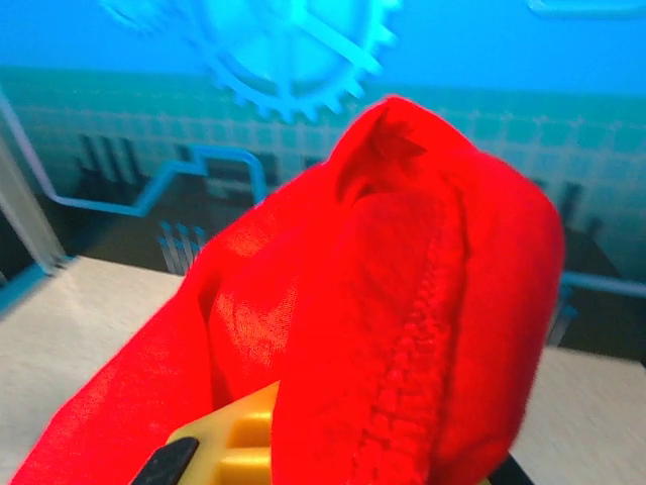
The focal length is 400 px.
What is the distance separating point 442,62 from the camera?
45.0 cm

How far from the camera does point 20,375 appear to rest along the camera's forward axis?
636 mm

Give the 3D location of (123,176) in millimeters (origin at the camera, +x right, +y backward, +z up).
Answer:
(-360, -703, 126)

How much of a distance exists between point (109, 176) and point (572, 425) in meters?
0.844

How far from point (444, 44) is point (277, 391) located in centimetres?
46.3

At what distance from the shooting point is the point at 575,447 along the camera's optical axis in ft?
1.702

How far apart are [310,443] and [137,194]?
2.469 ft

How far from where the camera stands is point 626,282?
1.772 ft

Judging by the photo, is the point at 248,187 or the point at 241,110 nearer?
the point at 241,110

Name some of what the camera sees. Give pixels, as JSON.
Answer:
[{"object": "red cloth", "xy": [404, 303]}]

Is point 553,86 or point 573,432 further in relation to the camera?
point 573,432

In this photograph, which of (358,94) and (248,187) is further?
(248,187)

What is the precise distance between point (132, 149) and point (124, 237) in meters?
0.223

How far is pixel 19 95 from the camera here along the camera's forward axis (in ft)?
2.177

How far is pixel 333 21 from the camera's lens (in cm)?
45.8

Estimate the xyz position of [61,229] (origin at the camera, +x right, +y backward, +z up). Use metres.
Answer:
(-0.576, -0.855, 0.037)

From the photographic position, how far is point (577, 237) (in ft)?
1.719

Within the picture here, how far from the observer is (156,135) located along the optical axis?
629mm
